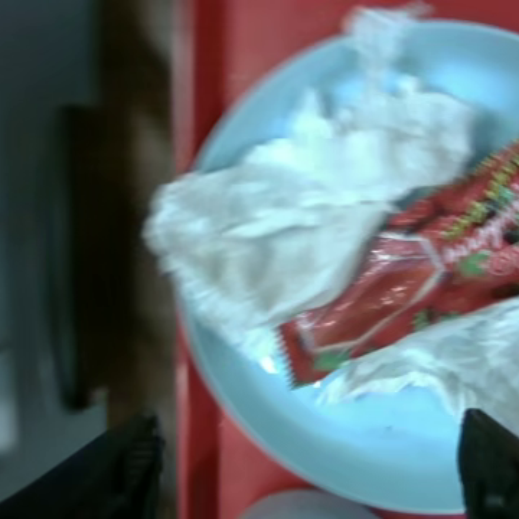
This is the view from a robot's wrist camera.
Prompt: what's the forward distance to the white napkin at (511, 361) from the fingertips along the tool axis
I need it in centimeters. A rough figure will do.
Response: ~7 cm

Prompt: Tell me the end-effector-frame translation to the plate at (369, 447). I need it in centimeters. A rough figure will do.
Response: 3 cm to the right; 9 cm down; 8 cm forward

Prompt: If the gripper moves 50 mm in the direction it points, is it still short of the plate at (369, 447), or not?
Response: yes

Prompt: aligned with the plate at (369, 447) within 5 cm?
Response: no

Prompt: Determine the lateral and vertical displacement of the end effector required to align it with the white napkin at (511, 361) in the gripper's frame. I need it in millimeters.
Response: 75 mm to the right; 36 mm down

